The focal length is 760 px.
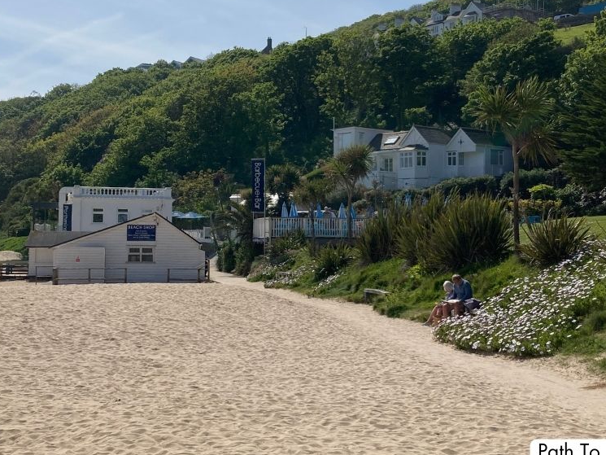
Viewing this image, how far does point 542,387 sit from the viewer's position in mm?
12129

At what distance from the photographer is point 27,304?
19943 mm

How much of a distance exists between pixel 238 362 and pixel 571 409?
19.2 ft

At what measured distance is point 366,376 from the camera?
42.0 ft

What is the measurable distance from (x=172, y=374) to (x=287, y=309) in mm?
9677

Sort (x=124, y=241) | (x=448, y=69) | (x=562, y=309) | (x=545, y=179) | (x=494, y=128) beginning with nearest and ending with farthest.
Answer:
1. (x=562, y=309)
2. (x=494, y=128)
3. (x=124, y=241)
4. (x=545, y=179)
5. (x=448, y=69)

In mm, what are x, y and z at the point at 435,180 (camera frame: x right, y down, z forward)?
(9541, -3427, 56158)

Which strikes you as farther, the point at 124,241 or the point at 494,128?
the point at 124,241

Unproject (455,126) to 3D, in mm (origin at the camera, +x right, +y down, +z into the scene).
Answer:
(13952, -9276, 71280)

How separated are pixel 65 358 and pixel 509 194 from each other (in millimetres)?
38456

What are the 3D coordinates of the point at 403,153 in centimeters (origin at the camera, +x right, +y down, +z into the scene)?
(733, -548, 5699)

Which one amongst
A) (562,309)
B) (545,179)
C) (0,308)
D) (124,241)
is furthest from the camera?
(545,179)

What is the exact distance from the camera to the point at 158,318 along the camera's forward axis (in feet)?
62.0

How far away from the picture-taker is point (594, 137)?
33.2 m

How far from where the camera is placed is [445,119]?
7341 cm

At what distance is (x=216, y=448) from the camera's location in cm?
833

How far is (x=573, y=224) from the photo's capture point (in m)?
19.2

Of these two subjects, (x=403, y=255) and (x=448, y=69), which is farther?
(x=448, y=69)

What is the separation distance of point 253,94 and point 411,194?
103 feet

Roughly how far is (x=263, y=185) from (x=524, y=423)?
98.9 feet

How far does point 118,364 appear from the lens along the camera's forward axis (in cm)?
1328

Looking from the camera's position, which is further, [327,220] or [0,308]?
[327,220]

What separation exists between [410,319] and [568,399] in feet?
30.1
